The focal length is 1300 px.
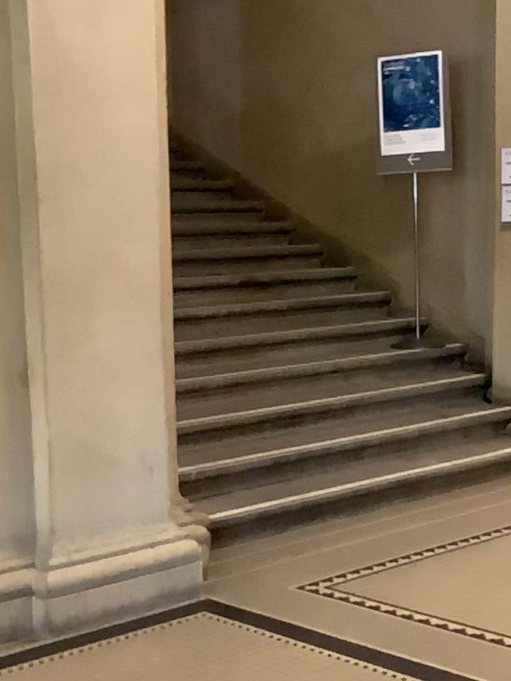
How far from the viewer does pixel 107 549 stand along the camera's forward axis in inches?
187

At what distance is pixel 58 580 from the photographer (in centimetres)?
455

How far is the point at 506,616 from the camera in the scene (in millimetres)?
4602

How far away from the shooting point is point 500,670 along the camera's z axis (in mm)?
4062

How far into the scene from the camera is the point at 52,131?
4530 mm

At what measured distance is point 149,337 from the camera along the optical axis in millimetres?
4868

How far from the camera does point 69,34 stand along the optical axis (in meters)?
4.54

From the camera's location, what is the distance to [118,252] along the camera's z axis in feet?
15.4
